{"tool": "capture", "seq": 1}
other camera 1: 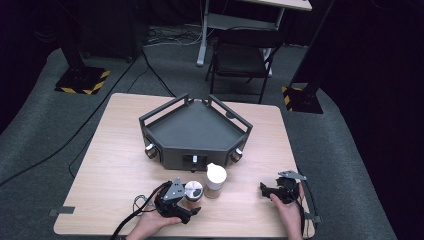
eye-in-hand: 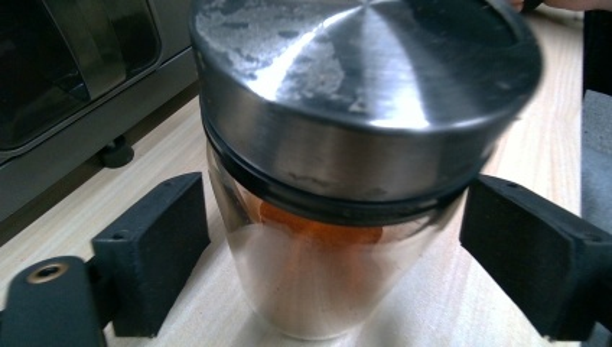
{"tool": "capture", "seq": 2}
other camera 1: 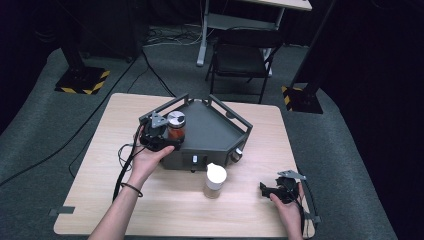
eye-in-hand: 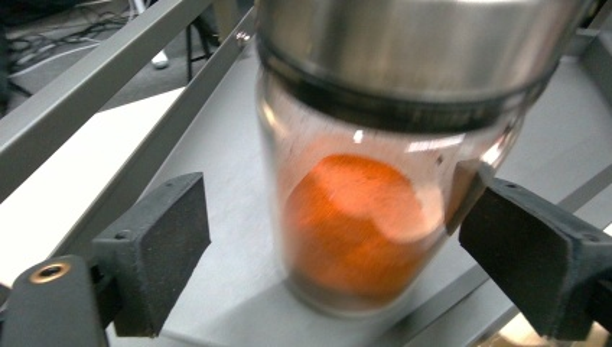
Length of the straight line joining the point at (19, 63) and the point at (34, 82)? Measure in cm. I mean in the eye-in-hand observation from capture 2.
22.8

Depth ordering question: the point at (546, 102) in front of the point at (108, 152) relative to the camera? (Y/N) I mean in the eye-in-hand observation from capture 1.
N

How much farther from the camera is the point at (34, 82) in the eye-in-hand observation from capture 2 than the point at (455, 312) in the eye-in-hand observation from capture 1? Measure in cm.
133.2

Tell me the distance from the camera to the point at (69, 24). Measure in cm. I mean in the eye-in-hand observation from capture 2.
181.8

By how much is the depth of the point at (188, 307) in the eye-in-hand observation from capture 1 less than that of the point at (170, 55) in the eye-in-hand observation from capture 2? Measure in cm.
142.1

